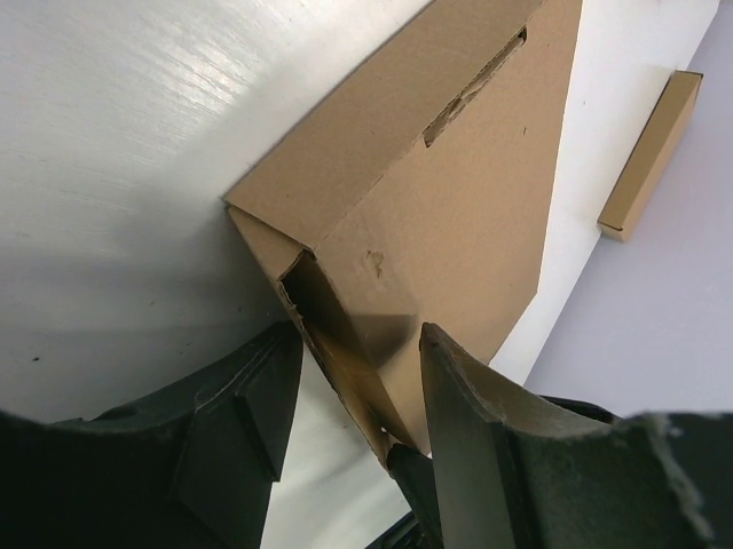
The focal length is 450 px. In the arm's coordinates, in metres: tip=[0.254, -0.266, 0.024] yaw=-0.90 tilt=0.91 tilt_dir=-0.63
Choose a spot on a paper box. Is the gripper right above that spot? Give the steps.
Paper box: at (458, 195)
Going straight down, the gripper lands at: (357, 327)
Offset right in the image ≈ 0.030 m
Offset up in the image ≈ 0.041 m
Image right, in the arm's axes = (cos(yaw), sin(yaw)) = (cos(-0.90), sin(-0.90)) = (0.622, -0.783)
Image up, in the arm's axes = (-sin(yaw), cos(yaw)) = (0.783, 0.622)
Move = offset right × image right + offset up × image up = 0.030 × (0.622, -0.783) + 0.041 × (0.783, 0.622) = (0.051, 0.002) m
New position = tip + move = (0.254, -0.266) + (0.051, 0.002) = (0.305, -0.264) m
Distance to move = √(0.051² + 0.002²) = 0.051 m
Lined up (within 0.02 m)? 0.051 ≥ 0.02, so no
